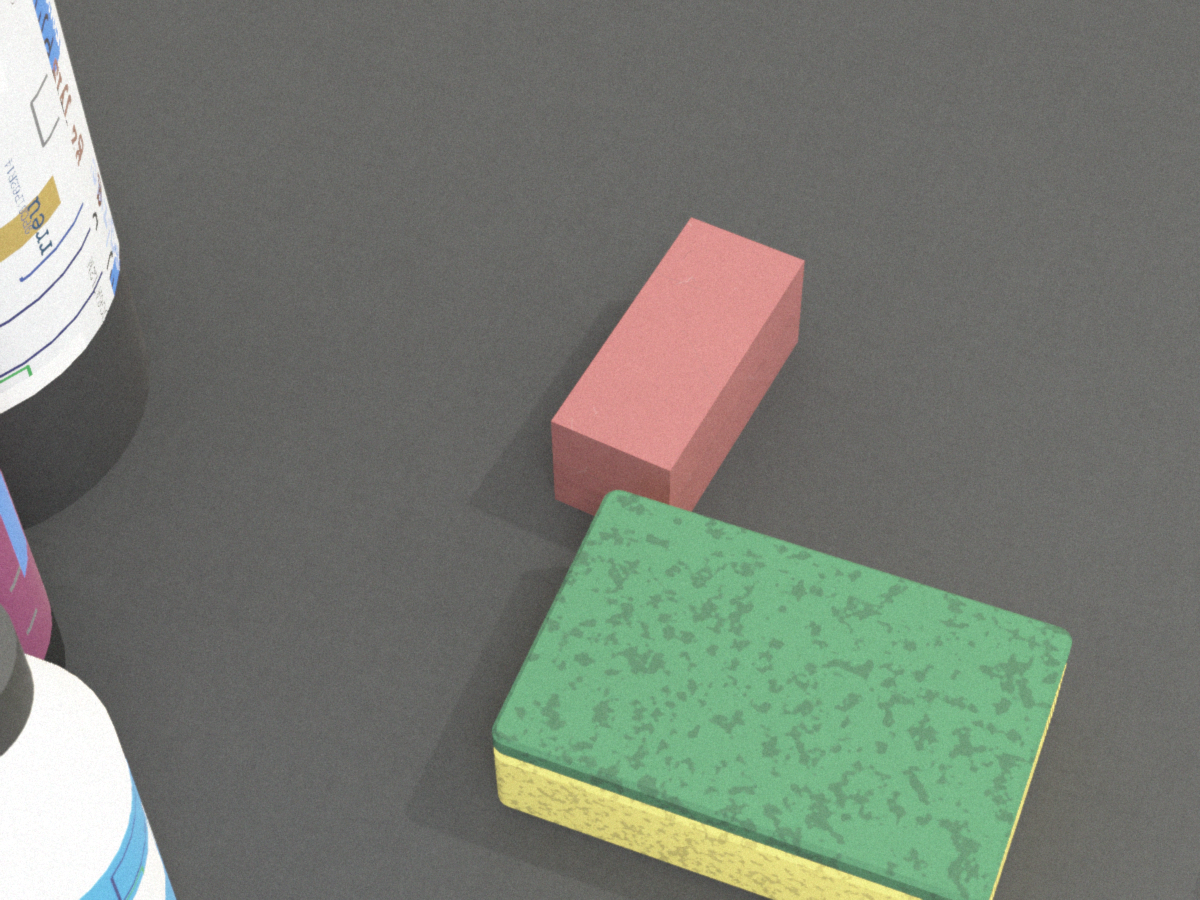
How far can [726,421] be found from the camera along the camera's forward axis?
0.514 metres

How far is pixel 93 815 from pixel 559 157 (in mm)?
254

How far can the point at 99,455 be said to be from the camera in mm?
519

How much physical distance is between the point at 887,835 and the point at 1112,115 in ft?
0.758

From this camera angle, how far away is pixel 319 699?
1.604ft

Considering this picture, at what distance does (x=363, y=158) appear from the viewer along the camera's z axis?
0.583 meters

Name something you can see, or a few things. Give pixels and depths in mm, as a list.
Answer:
- block [679, 372]: 504 mm

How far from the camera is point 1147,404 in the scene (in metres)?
0.533

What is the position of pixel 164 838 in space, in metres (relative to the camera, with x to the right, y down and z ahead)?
(-0.088, 0.078, 0.470)

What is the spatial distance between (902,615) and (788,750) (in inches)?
1.54

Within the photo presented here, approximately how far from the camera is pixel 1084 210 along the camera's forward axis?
1.867 feet

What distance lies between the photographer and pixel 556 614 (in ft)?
1.533

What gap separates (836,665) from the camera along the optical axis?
0.459 m

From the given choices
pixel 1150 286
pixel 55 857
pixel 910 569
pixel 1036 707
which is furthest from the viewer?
pixel 1150 286

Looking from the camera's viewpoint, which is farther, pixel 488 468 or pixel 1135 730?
pixel 488 468

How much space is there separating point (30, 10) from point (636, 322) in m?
0.148

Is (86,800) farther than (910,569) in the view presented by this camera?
No

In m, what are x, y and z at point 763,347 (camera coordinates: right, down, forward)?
(0.036, -0.023, 0.519)
